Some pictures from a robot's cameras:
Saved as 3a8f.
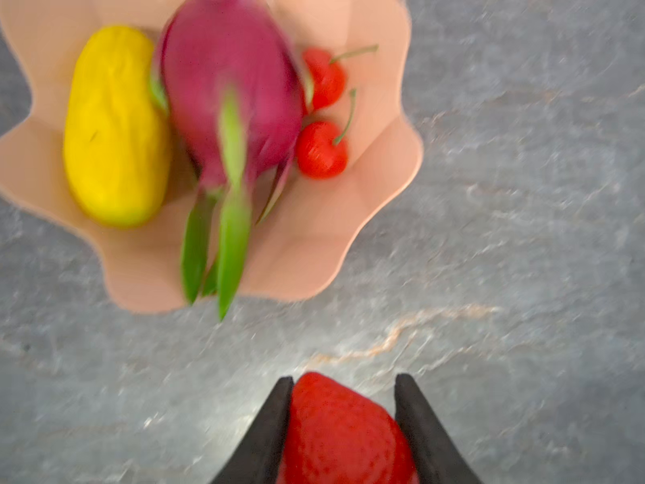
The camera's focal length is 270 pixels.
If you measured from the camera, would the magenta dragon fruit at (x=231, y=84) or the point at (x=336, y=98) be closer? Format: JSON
{"result": "magenta dragon fruit at (x=231, y=84)"}

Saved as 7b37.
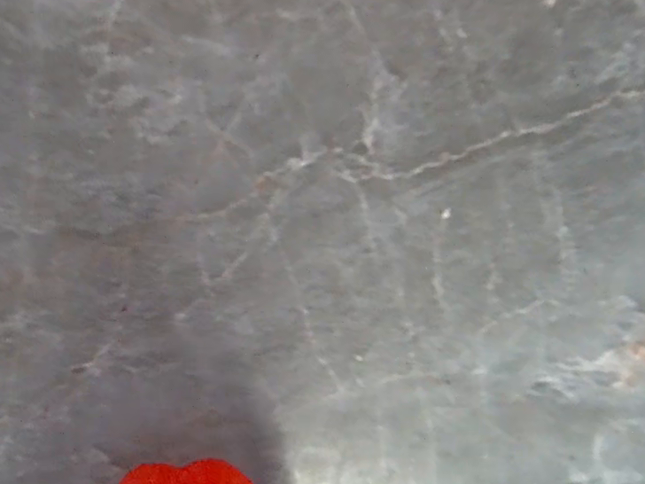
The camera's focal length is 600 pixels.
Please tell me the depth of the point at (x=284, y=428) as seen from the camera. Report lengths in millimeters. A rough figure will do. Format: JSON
{"result_mm": 111}

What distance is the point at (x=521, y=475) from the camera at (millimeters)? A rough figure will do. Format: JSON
{"result_mm": 127}

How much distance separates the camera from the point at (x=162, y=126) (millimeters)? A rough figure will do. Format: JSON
{"result_mm": 101}

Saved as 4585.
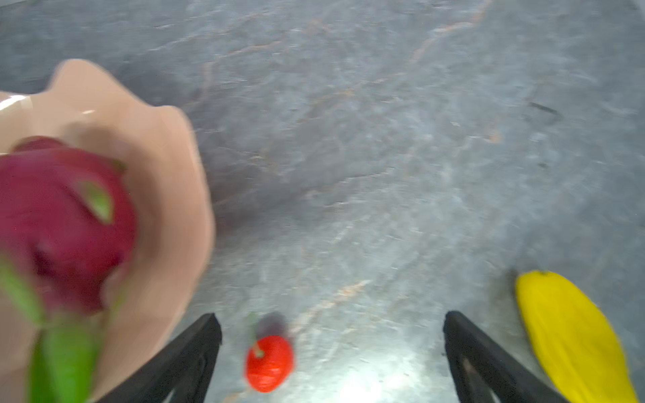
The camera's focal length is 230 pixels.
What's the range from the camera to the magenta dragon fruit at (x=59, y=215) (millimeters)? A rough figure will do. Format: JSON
{"result_mm": 150}

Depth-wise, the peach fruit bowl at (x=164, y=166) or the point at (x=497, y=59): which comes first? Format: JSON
{"result": "peach fruit bowl at (x=164, y=166)"}

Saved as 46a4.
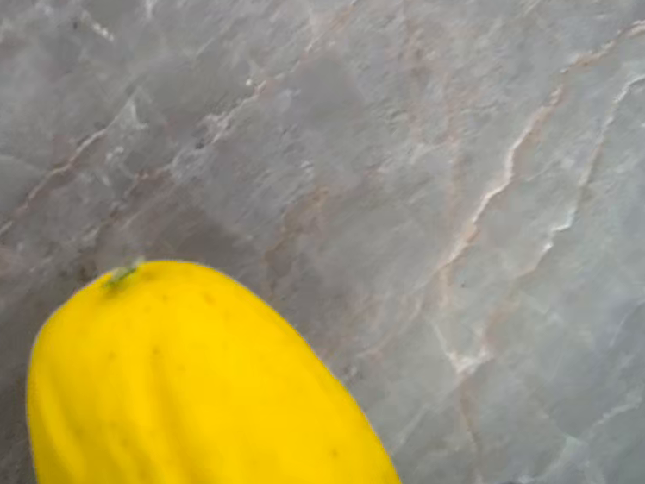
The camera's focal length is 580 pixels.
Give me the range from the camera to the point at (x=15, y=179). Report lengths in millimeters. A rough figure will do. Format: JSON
{"result_mm": 102}

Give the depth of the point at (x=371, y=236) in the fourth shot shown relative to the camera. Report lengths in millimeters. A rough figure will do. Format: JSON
{"result_mm": 139}

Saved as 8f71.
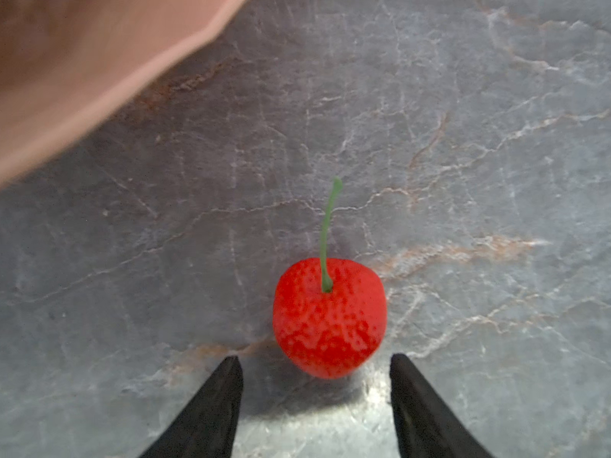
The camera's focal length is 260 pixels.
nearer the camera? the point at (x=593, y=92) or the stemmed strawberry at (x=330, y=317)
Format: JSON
{"result": "stemmed strawberry at (x=330, y=317)"}

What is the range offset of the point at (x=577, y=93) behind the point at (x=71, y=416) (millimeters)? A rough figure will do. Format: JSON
{"result_mm": 21}

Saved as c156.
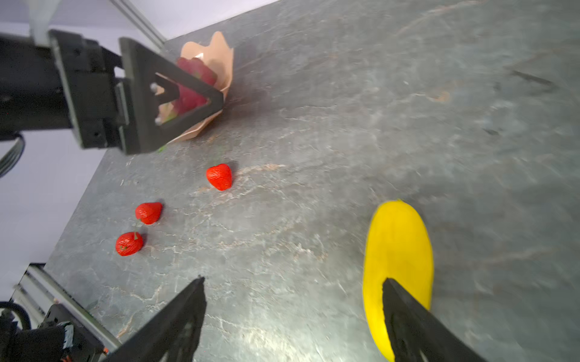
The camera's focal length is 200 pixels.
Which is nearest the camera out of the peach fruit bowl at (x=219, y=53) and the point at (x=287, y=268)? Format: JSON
{"result": "point at (x=287, y=268)"}

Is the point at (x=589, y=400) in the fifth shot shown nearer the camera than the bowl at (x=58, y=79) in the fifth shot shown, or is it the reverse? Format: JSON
{"result": "bowl at (x=58, y=79) in the fifth shot shown"}

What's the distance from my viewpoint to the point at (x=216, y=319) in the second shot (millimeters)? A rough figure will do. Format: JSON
{"result_mm": 106}

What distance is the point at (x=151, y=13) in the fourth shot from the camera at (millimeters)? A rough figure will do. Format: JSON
{"result_mm": 113}

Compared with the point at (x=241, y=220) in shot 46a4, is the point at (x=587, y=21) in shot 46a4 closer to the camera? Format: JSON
{"result": false}

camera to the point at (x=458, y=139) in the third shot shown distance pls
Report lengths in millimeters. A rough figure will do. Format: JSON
{"result_mm": 270}

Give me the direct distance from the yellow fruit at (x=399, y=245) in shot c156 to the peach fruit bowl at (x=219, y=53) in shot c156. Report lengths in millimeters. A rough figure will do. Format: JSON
{"result_mm": 435}

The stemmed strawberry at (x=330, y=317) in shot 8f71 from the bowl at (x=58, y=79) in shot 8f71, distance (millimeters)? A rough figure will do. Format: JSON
{"result_mm": 136}

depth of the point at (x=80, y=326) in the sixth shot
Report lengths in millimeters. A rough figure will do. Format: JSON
{"result_mm": 362}

